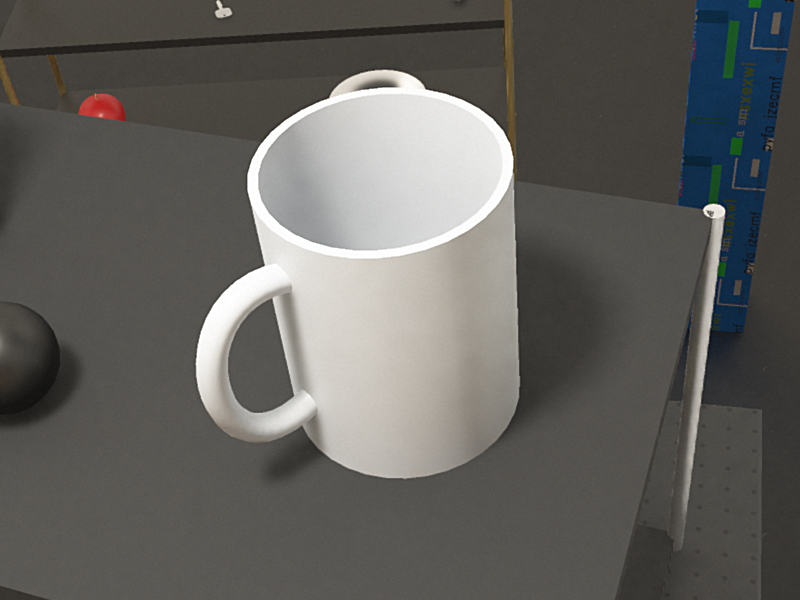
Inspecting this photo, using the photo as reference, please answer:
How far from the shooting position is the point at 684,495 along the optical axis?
2.172 feet

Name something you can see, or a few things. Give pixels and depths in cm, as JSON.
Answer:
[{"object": "mug", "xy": [381, 320], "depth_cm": 38.6}]

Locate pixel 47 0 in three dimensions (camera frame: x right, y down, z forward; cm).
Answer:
(-50.9, -43.3, 181.1)

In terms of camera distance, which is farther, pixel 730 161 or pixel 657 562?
pixel 730 161

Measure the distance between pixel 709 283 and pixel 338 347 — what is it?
21.8 centimetres

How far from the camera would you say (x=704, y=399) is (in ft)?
6.470

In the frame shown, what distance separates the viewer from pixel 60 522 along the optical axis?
443 millimetres

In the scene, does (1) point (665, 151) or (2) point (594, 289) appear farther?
(1) point (665, 151)

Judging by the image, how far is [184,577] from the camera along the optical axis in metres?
0.422

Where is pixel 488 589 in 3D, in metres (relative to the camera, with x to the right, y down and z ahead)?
(0.029, 0.094, 0.409)

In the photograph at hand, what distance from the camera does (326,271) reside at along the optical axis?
0.376 m

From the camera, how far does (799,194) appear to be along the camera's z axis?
7.509ft

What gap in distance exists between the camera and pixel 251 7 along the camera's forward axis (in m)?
1.750

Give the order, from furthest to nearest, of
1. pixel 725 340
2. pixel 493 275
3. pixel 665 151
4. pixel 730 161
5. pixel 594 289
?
pixel 665 151 > pixel 725 340 > pixel 730 161 > pixel 594 289 > pixel 493 275

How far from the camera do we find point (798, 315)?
2080 mm

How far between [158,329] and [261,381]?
0.178 feet

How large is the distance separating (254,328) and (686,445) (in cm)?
24.9

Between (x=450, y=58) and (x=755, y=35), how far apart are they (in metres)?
1.100
